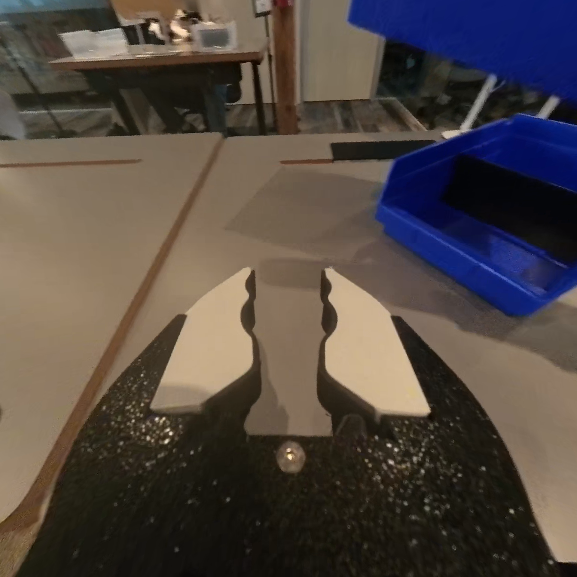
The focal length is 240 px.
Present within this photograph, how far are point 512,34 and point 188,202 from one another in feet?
1.386

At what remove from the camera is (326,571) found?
0.037 meters

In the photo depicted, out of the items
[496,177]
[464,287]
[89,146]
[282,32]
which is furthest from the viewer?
[282,32]

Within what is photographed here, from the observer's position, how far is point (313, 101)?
10.948ft

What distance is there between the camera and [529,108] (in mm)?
2495

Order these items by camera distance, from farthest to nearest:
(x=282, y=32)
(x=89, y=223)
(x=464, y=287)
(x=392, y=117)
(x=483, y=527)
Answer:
(x=392, y=117), (x=282, y=32), (x=89, y=223), (x=464, y=287), (x=483, y=527)

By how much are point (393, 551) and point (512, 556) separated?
0.062ft

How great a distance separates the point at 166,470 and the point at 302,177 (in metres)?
0.516

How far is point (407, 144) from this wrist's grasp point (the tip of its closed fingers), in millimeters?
620

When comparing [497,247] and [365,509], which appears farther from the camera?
[497,247]

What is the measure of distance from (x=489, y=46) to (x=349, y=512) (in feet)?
0.802

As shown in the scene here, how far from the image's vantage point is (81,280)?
0.309 meters

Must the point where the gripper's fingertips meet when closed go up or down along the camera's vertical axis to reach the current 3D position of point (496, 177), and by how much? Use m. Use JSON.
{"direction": "up", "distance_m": 0.141}

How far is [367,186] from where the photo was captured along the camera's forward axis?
460 mm

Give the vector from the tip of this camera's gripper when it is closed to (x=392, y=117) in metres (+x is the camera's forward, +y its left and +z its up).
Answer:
(2.645, -1.199, 1.963)

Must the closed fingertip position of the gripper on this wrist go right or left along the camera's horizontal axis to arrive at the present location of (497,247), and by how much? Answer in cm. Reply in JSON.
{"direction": "right", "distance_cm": 28.7}

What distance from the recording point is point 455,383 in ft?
0.227

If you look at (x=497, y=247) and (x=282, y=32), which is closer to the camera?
(x=497, y=247)

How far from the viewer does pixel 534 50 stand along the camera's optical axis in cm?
14.3

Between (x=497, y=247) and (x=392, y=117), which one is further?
(x=392, y=117)

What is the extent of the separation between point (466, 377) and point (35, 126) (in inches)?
188.52

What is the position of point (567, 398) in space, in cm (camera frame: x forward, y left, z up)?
(21.1, -24.4, -9.6)

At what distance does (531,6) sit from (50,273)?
0.503m

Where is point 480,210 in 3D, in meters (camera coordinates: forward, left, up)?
(0.362, -0.287, 0.117)

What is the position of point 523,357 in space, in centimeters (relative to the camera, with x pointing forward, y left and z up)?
(23.7, -23.0, -6.7)

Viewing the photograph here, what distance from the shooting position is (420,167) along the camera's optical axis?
1.082ft

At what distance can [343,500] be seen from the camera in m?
0.044
